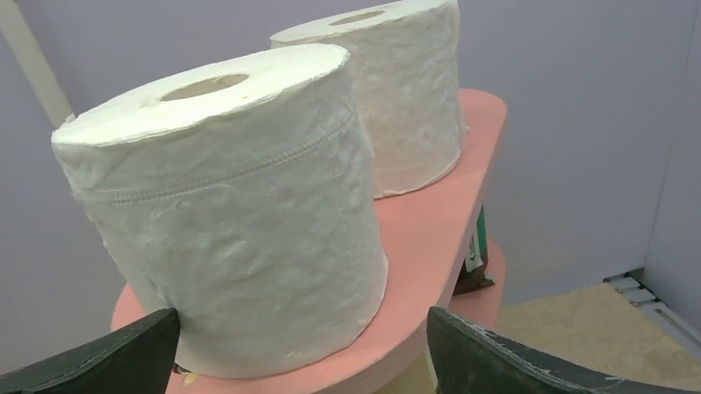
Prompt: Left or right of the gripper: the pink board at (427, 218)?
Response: For alignment with the pink board at (427, 218), the direction of travel is right.

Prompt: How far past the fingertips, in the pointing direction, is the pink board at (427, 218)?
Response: The fingertips would draw even with the pink board at (427, 218) after a forward move of 8.3 cm.

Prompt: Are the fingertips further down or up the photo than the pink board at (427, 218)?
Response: In the photo, the fingertips appear further down.

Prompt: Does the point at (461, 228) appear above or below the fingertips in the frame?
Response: In the frame, the point at (461, 228) is above the fingertips.

